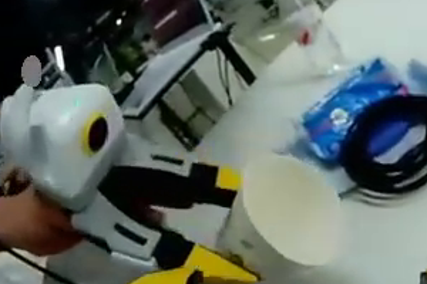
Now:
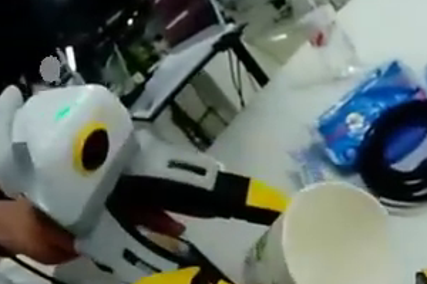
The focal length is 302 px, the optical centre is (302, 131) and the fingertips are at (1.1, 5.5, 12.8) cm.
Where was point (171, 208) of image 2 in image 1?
[159, 198]
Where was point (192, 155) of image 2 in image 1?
[180, 147]
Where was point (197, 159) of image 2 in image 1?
[177, 154]
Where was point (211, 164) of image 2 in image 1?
[187, 156]
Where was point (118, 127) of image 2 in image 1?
[114, 119]
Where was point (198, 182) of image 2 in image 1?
[177, 170]
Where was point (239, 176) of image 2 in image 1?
[212, 166]
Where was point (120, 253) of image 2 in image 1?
[112, 226]
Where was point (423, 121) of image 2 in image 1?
[405, 116]
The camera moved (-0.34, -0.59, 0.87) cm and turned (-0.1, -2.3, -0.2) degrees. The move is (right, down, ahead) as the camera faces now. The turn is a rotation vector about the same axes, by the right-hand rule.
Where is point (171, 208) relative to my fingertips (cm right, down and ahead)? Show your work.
In image 1: (159, 198)
Lens distortion: large, but it mostly cancels out here
Corrected for the turn = (159, 198) rotated by (0.1, 2.3, 0.2) degrees = (173, 196)
Disparity in y = 196 - 208 = -12 px
Pixels from centre = 196 - 131 = 65 px
Depth = (focal length × move down - pixels from centre × move ahead) / disparity = (302 × (-0.59) - 65 × 0.87) / (-12) = (-178.18 - 56.55) / (-12) = -234.73 / (-12) = 19.6 cm
Right of the camera ≈ -9.2 cm
Down from the camera ≈ 5.5 cm
From the fingertips = (right, down, depth) - fingertips = (-9.2, 5.5, 19.6) - (1.1, 5.5, 12.8) = (-10.3, 0.0, 6.8) cm
Between the fingers? no
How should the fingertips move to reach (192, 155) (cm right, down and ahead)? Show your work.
In image 1: (180, 147)
Lens distortion: small
Corrected for the turn = (180, 147) rotated by (0.1, 2.3, 0.2) degrees = (194, 146)
Disparity in y = 146 - 155 = -9 px, too small to triangulate
Depth by eye ≈ 18.9 cm
Right of the camera ≈ -7.2 cm
Down from the camera ≈ 1.6 cm
From the fingertips = (right, down, depth) - fingertips = (-7.2, 1.6, 18.9) - (1.1, 5.5, 12.8) = (-8.3, -3.9, 6.1) cm
Between the fingers? no
